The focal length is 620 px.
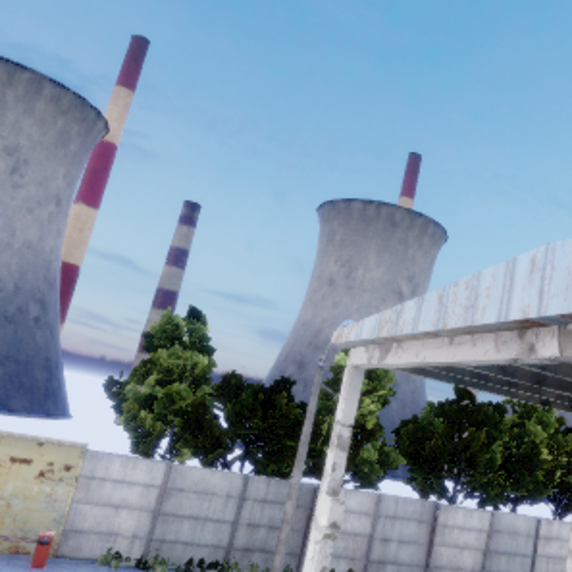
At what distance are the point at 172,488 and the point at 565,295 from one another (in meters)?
20.9

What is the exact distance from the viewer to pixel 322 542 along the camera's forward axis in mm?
12348

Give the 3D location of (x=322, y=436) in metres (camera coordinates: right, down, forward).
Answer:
(1.89, 7.04, 28.75)

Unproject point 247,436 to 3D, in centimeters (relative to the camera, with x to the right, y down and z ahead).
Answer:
(-149, 686, 2866)

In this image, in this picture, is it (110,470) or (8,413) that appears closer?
(110,470)

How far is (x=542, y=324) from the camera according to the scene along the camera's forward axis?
7314 millimetres

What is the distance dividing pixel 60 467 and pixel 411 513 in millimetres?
14449

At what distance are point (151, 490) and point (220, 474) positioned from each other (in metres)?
2.55

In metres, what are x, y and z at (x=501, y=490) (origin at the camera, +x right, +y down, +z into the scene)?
(11.49, 10.89, 30.98)

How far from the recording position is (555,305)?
674cm

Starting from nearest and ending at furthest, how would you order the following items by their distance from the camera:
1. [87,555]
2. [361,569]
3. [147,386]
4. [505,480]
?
[87,555] → [361,569] → [505,480] → [147,386]

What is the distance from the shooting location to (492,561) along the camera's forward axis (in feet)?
92.1

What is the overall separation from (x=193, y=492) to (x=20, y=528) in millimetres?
5731

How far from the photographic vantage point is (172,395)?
33226 mm

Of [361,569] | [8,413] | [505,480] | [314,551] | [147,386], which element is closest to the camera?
[314,551]

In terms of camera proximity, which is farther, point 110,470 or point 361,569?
point 361,569

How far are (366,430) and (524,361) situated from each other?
2291 centimetres

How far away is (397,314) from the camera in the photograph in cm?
1082

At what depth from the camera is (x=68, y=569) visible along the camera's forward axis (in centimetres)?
2239

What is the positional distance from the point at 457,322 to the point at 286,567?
2004 cm

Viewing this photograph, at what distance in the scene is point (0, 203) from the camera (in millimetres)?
88612

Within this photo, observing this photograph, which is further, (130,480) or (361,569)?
(361,569)

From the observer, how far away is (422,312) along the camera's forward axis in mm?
9911
